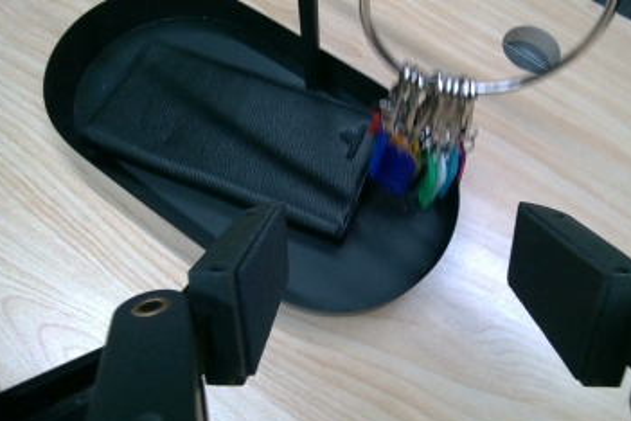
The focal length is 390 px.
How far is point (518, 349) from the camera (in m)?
0.245
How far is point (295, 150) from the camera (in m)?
0.263
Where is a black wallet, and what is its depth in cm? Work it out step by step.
Position in the image: (232, 132)
Endpoints: (113, 88), (363, 179)
Apparent size = √((363 − 113)² + (179 − 88)²) = 266 px
Real size ≈ 18.4 cm
Depth = focal length × real size / apparent size = 390 × 18.4 / 266 = 27.0 cm
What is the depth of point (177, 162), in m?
0.252
